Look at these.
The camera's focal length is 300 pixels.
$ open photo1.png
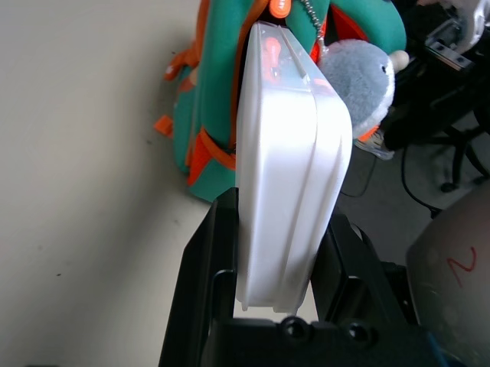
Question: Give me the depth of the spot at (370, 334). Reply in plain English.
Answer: The distance from the camera to the spot at (370, 334) is 6.1 cm.

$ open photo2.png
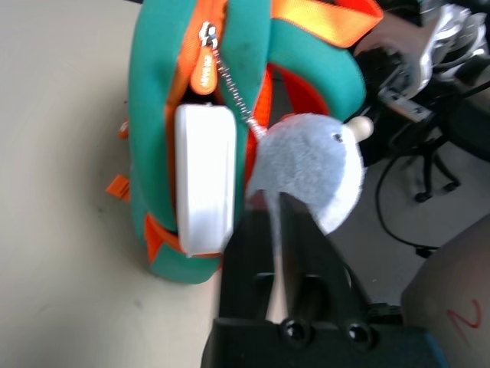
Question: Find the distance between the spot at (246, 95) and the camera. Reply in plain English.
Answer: The camera is separated from the spot at (246, 95) by 16.2 cm.

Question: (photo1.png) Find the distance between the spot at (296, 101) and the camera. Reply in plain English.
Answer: The spot at (296, 101) has a depth from the camera of 8.0 cm.

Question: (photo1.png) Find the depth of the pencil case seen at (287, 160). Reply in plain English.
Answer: From where the picture was taken, the pencil case seen at (287, 160) is about 7.9 cm away.

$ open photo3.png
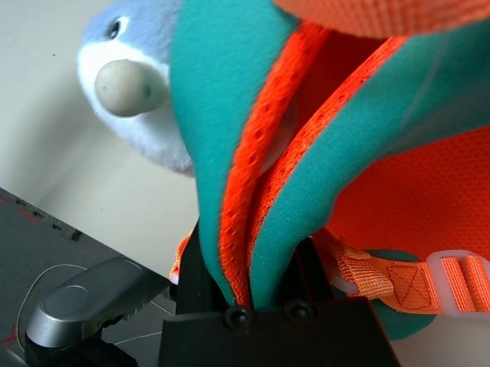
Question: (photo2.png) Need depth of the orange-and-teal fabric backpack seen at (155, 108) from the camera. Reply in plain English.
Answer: Measured from the camera, the orange-and-teal fabric backpack seen at (155, 108) is 15.5 cm away.

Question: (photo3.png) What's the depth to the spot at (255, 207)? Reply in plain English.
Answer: The photo places the spot at (255, 207) at a depth of 6.9 cm.

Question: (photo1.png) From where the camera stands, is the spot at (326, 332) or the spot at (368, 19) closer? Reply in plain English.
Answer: Of the spot at (326, 332) and the spot at (368, 19), the shallower in depth is the spot at (326, 332).

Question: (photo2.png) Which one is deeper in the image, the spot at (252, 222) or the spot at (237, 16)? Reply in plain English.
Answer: Checking the spot at (237, 16) against the spot at (252, 222), the farther from the camera turns out to be the spot at (237, 16).

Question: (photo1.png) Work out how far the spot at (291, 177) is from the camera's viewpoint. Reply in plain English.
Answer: The z-distance from the camera to the spot at (291, 177) is 8.2 cm.

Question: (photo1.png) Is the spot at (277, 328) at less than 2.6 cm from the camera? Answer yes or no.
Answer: no

